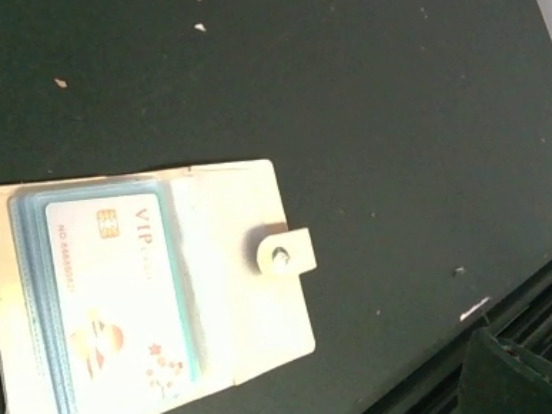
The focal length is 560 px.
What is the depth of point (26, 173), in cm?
22.8
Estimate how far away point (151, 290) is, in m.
0.237
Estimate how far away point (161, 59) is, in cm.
28.4
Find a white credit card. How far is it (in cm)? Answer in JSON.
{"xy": [126, 331], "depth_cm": 22.5}
